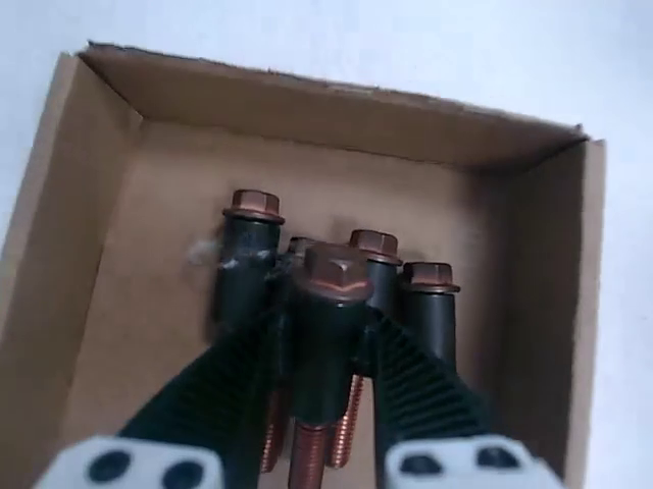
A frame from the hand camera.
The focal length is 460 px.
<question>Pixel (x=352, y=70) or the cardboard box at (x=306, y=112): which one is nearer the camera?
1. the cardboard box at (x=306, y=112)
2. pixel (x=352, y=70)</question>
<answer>1. the cardboard box at (x=306, y=112)</answer>
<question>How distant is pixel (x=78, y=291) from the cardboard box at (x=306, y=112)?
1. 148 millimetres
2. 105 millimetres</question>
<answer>2. 105 millimetres</answer>
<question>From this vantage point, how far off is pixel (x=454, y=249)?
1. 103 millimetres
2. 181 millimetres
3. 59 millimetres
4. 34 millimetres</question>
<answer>2. 181 millimetres</answer>
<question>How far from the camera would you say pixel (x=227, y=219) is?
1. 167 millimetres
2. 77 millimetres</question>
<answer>1. 167 millimetres</answer>
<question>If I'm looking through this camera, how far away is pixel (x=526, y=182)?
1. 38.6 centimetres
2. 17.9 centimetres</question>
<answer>2. 17.9 centimetres</answer>
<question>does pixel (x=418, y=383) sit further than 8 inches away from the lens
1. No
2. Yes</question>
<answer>1. No</answer>
